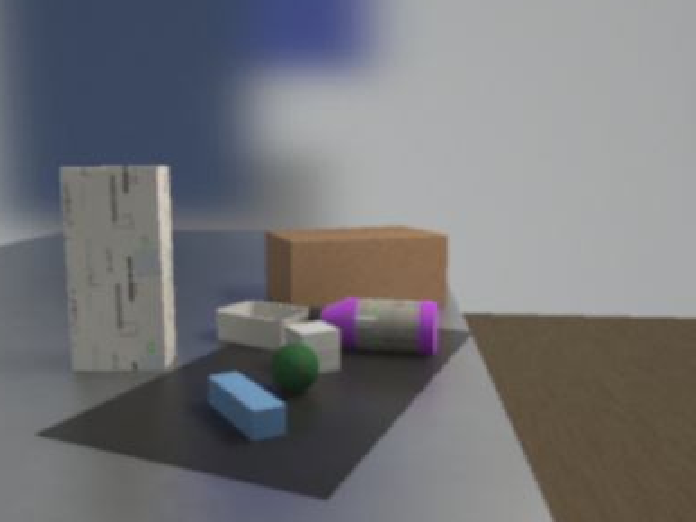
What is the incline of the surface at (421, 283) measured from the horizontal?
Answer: 90 degrees.
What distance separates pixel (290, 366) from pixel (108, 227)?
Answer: 21 cm.
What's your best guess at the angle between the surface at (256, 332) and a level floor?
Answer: 90 degrees.
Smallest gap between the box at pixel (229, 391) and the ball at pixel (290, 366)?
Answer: 3 cm.
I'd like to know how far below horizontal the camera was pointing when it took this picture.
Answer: 8 degrees.
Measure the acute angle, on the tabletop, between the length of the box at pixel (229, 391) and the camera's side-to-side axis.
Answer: 58 degrees.
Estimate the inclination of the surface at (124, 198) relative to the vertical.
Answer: 0 degrees.
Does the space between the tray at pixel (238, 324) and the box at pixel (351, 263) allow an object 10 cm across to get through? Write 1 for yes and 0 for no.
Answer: 0
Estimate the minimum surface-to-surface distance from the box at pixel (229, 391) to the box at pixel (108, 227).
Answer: 10 cm.
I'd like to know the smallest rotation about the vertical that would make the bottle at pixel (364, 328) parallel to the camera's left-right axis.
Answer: 12 degrees.
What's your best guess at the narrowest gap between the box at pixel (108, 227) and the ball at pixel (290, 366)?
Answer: 11 cm.
